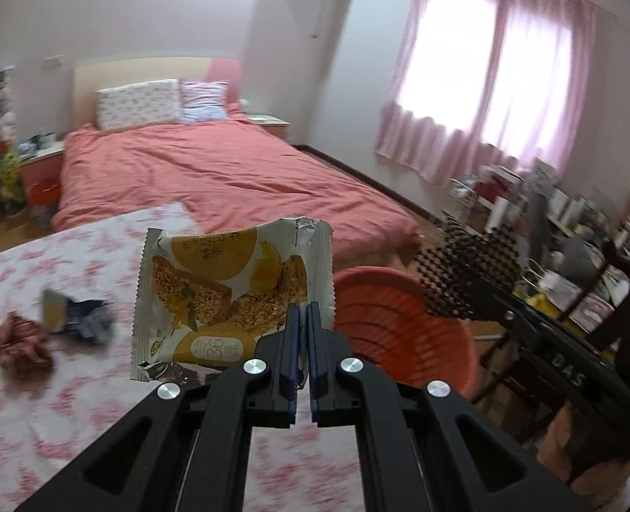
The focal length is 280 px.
What's the depth of the surface at (194, 122) in this frame? Spell it out.
One hundred eighty-four centimetres.
Depth estimate for the bed at (224, 174), please. Spell it out.
One hundred twenty-four centimetres.
Distance from camera: which is greater, the surface at (99, 159) or the surface at (461, 29)?
The surface at (461, 29).
Which is closer to where the photo was taken from, the surface at (316, 92) or the surface at (493, 253)?
The surface at (493, 253).
how far between the surface at (461, 29) and the bed at (224, 174)
Spell it out.
Two hundred thirty-three centimetres.
Verify: the surface at (460, 384) has smaller depth from the camera than the surface at (168, 163).
Yes.
